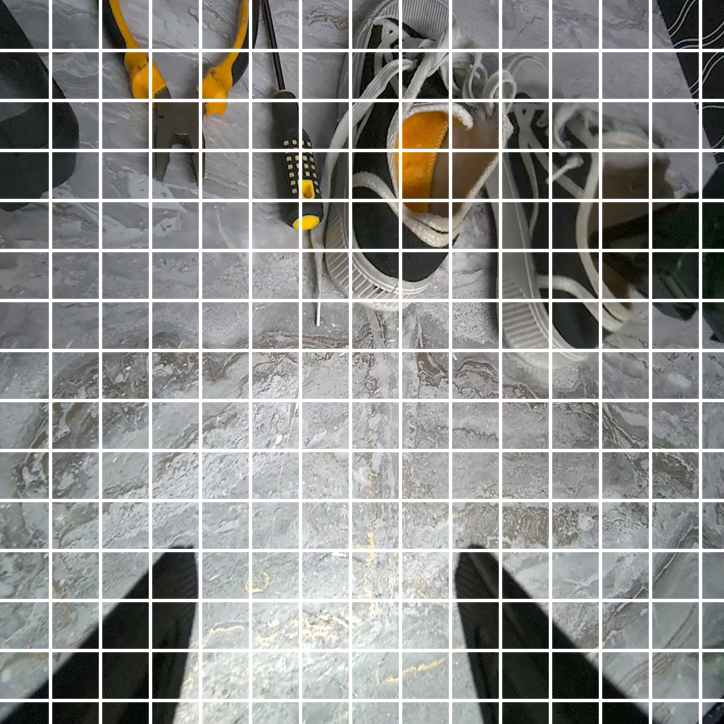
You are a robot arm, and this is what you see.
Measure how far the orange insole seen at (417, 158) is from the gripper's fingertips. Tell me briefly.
27.4 cm away.
